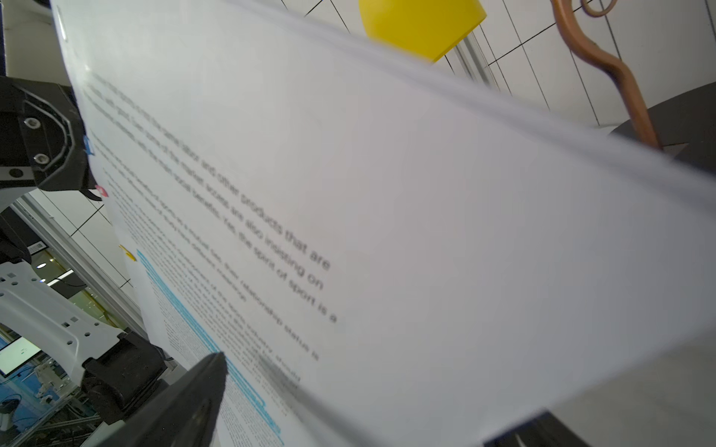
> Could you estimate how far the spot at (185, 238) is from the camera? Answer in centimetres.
10.5 centimetres.
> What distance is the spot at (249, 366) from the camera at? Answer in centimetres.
11.2 centimetres.
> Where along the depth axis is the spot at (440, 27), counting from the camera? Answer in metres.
0.182 metres.
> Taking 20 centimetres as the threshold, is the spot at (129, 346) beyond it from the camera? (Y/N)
Y.
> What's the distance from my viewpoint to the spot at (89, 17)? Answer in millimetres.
82 millimetres.
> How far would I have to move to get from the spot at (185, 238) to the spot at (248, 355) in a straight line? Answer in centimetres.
5.4 centimetres.
